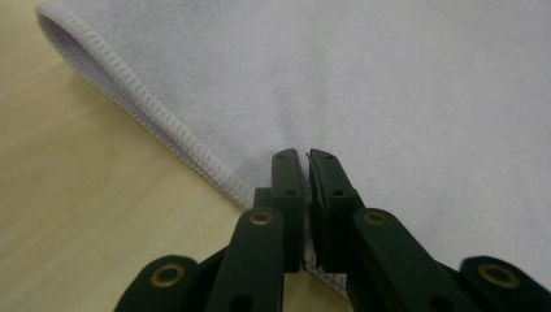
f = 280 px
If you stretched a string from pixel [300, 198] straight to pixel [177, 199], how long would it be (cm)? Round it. 6 centimeters
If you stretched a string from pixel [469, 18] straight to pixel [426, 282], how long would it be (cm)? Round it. 25 centimeters
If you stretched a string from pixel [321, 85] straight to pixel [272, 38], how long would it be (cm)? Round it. 4 centimeters
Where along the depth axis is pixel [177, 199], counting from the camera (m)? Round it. 0.12 meters
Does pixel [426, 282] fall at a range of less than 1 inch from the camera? no
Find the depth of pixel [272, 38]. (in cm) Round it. 16 centimeters
